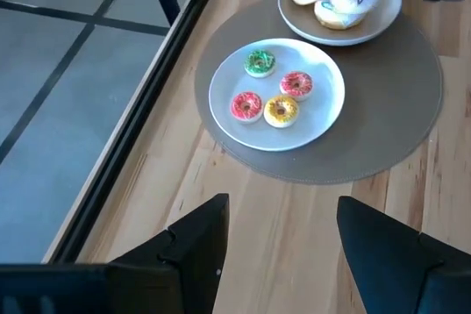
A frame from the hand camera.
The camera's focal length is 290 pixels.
Suppose the pink-and-white donut at pixel x=295, y=86 exactly fills one box and the plate at pixel x=299, y=56 exactly fills another. Which box holds the pink-and-white donut at pixel x=295, y=86, the smaller box or the bigger box? The smaller box.
Should the robot plan a narrower path for the pink-and-white donut at pixel x=295, y=86 than for the plate at pixel x=299, y=56? Yes.
